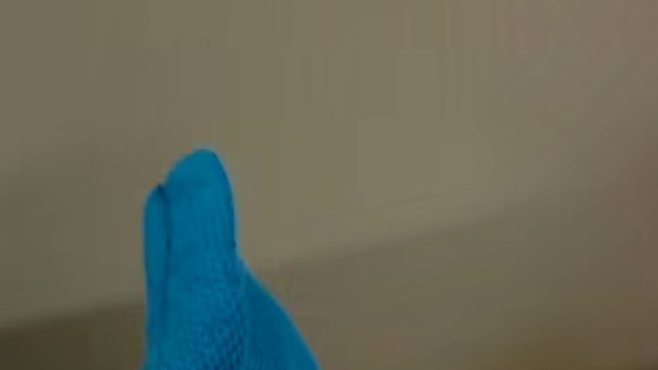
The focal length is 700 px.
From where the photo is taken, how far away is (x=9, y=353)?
15.42 inches

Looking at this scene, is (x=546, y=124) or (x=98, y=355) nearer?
(x=546, y=124)

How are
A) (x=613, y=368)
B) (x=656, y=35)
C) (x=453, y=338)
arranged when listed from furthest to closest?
(x=613, y=368), (x=453, y=338), (x=656, y=35)

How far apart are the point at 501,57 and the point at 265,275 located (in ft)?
0.54

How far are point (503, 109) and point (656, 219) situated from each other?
14.5cm

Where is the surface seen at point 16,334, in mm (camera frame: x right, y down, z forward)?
(-176, 85, 376)

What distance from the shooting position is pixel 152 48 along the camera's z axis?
245mm

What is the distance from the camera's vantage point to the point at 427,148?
12.53 inches

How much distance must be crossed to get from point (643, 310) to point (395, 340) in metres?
0.16

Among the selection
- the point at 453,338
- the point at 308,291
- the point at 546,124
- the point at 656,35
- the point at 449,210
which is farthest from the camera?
the point at 453,338

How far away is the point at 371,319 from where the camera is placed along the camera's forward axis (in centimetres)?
43.4

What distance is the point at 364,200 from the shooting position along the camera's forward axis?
339 mm

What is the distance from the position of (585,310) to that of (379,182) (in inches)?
8.23

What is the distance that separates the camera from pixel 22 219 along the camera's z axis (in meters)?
0.30

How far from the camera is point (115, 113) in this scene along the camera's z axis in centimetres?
26.5

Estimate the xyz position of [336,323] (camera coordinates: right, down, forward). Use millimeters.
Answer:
(3, 83, 429)

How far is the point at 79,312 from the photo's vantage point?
14.56 inches

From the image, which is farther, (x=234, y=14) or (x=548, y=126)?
(x=548, y=126)

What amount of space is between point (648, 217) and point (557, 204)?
0.06 metres

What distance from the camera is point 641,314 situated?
487mm

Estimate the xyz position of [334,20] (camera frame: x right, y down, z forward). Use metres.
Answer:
(0.001, -0.059, 0.254)

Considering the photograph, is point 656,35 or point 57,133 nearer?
point 57,133

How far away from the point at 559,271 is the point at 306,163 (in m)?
0.19
